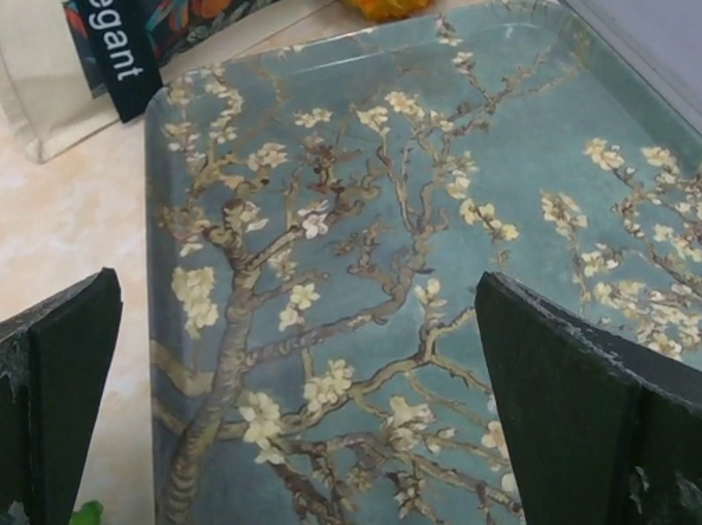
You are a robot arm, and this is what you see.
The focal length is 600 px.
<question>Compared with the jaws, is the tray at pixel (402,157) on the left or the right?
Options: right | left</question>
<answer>right</answer>
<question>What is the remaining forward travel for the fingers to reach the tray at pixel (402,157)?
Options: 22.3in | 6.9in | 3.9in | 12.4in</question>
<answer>6.9in</answer>
